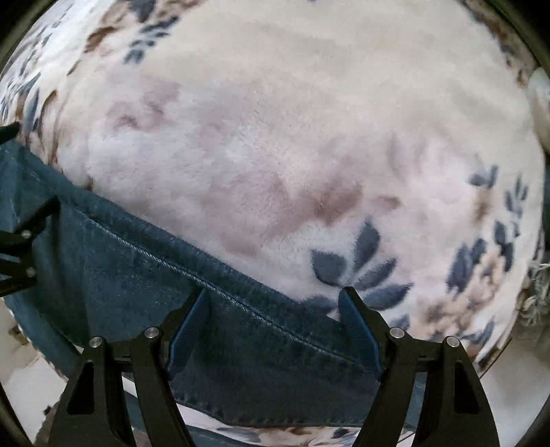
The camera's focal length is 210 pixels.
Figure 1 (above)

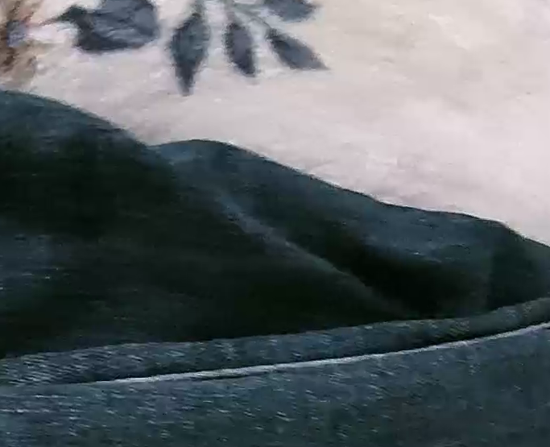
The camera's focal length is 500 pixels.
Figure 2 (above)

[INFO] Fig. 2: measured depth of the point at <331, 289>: 6.5 in.
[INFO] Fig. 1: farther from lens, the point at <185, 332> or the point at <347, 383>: The point at <347, 383>.
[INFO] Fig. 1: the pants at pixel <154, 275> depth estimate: 3.8 in.
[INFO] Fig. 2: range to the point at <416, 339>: 6.3 in.
